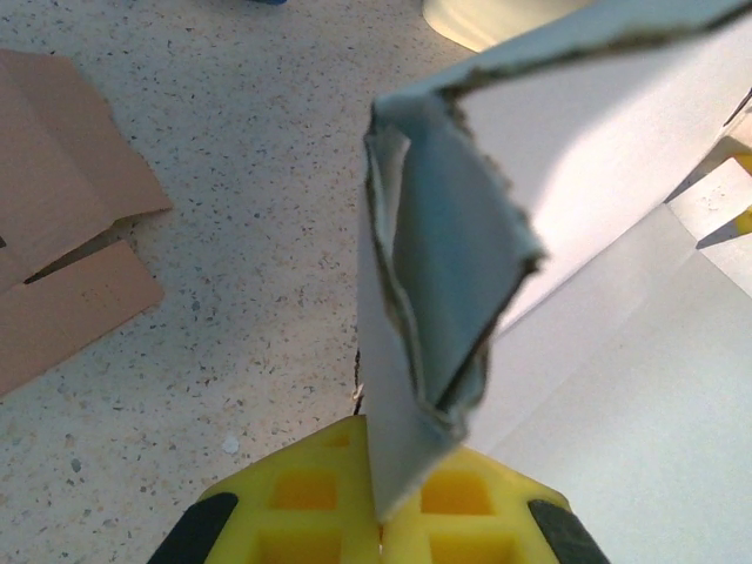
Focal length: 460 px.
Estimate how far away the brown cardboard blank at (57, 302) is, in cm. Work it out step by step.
Physical span ~ 3.5 cm
Edge pixels: (43, 277), (82, 345)
Span in the image = sqrt((82 - 43)**2 + (345 - 277)**2) = 78 px
Depth = focal length * physical span / span in the image = 460 * 3.5 / 78 = 20.6 cm
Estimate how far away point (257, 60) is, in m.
0.301
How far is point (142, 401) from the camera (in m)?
0.211
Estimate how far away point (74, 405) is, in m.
0.201
